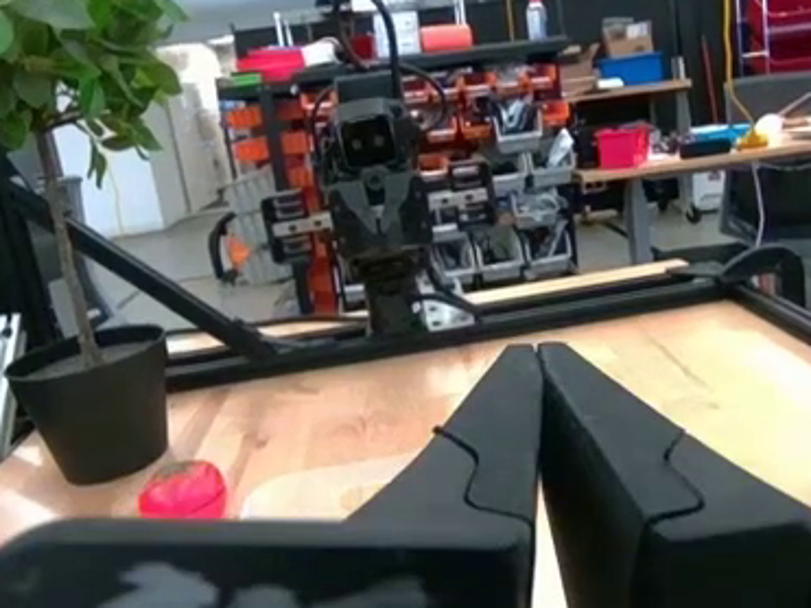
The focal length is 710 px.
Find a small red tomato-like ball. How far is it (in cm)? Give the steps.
Location: (186, 490)
Endpoints: (143, 489), (226, 489)
Apparent span = 226 − 143 = 83 px
Physical span ≈ 5.1 cm
Depth = focal length × physical span / apparent span = 710 × 5.1 / 83 = 43.6 cm
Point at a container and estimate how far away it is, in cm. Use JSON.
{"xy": [639, 68], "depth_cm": 379.8}
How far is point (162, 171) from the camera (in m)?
5.090
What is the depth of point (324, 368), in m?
0.731
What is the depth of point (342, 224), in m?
0.556
